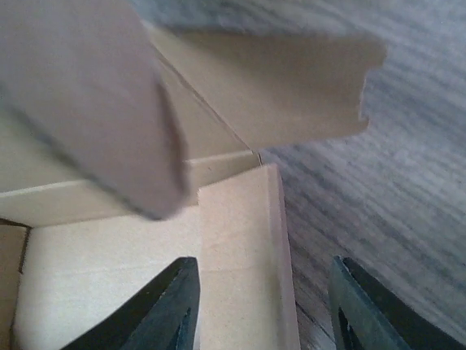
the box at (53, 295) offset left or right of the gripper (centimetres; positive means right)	-13.1
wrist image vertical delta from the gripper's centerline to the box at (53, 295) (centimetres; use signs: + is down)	+8.7
